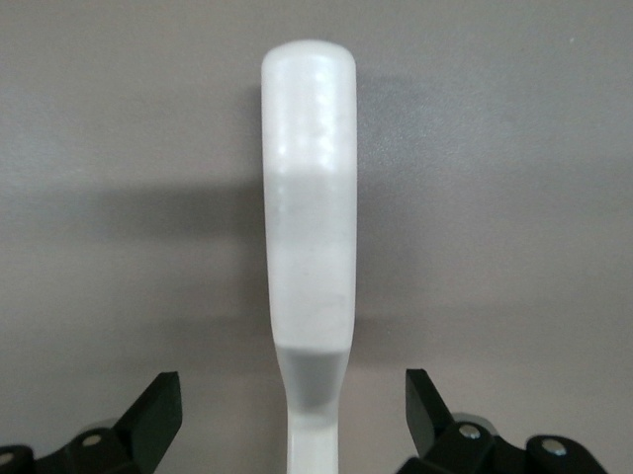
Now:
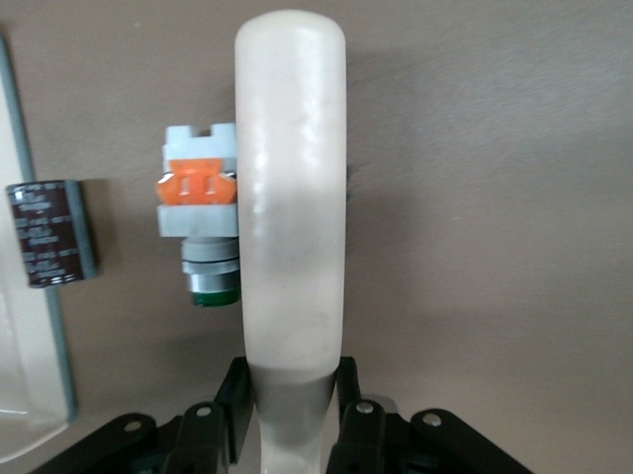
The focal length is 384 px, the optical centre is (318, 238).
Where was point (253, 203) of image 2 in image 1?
moved
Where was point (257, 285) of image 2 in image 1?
moved
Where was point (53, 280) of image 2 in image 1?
out of view
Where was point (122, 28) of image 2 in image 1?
out of view
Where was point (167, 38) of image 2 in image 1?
out of view
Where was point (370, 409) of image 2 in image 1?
on the gripper
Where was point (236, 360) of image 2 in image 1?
on the gripper
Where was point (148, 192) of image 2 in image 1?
out of view
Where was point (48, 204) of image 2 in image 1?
out of view
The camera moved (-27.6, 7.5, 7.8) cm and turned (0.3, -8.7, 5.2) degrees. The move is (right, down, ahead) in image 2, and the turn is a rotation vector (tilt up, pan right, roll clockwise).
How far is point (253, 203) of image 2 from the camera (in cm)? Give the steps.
In image 1: it moved, so can't triangulate
Depth ~ 13.1 cm
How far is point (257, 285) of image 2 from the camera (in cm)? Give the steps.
In image 1: it moved, so can't triangulate
Depth ~ 13.7 cm
